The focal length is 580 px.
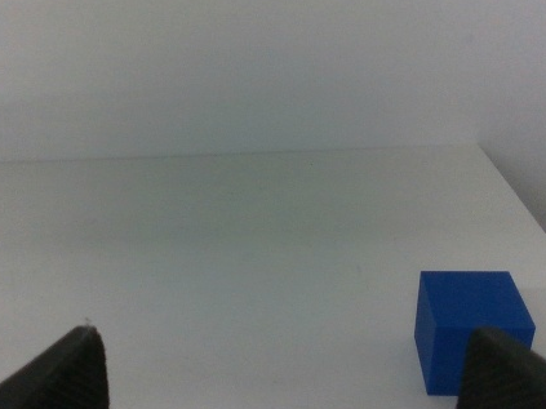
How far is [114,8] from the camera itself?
58.7cm

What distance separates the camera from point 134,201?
0.553m

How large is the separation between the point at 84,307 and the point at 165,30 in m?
0.314

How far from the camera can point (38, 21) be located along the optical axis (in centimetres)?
59.1

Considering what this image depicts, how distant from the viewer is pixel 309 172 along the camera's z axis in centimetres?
60.7

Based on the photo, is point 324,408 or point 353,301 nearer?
point 324,408

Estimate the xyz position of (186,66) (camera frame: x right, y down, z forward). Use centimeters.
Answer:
(-9.1, -14.6, 61.7)

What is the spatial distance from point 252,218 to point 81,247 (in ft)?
0.488

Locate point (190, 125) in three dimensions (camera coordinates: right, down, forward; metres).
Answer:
(-0.092, -0.087, 0.647)

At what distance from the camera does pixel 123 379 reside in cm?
35.4

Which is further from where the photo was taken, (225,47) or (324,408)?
(225,47)

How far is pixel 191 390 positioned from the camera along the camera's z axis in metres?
0.348

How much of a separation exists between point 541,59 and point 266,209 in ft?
1.096

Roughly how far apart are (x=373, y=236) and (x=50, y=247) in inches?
10.70

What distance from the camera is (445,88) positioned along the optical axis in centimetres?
63.5

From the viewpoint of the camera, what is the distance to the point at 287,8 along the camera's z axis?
0.592m

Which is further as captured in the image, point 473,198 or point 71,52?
point 71,52
